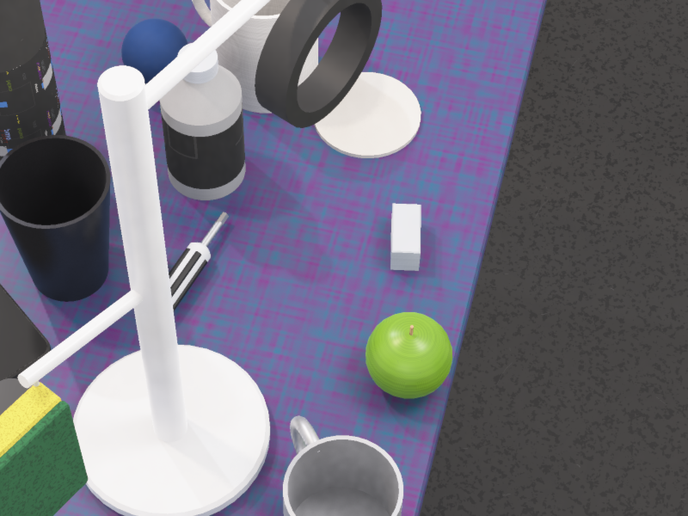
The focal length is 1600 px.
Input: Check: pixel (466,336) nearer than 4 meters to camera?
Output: yes
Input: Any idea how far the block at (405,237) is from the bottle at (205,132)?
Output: It's about 0.18 meters.
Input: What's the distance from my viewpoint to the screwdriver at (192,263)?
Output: The depth is 1.23 meters.
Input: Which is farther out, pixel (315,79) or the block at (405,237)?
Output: The block at (405,237) is the farther one.
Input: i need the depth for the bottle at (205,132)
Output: I'd estimate 1.22 meters.
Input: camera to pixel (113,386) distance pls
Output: Roughly 1.17 meters.
